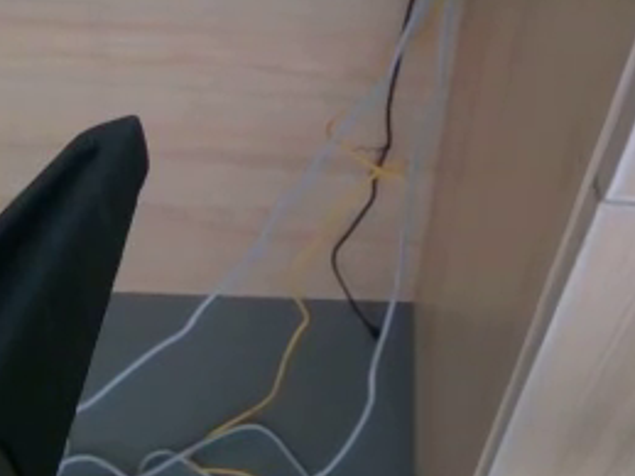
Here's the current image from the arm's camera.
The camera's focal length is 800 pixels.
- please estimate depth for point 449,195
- about 86.7 centimetres
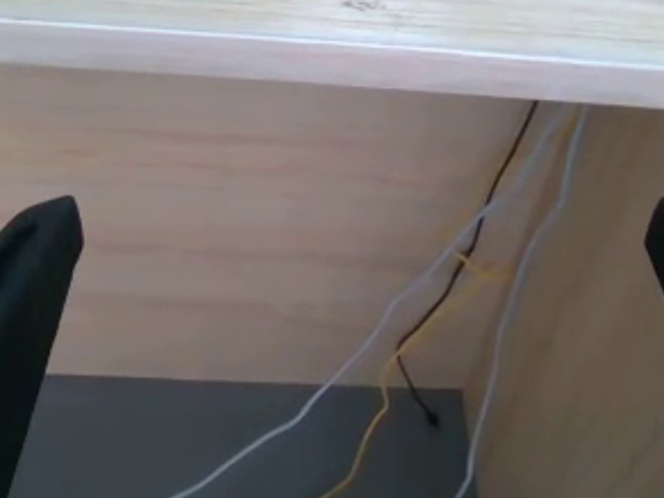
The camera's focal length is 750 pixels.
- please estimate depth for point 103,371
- about 120.0 centimetres
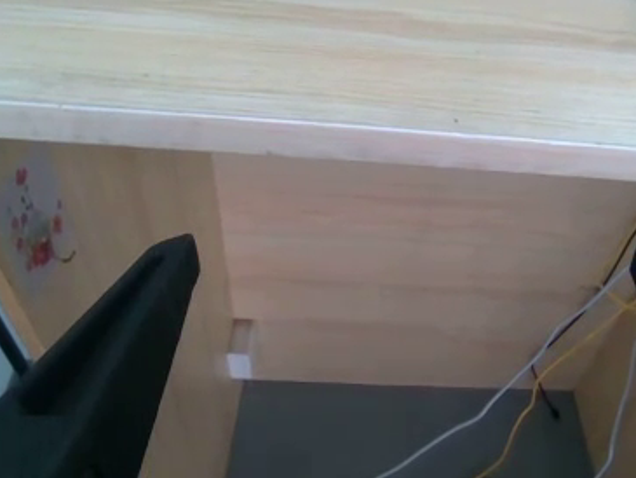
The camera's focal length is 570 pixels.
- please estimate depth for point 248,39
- about 32.8 centimetres
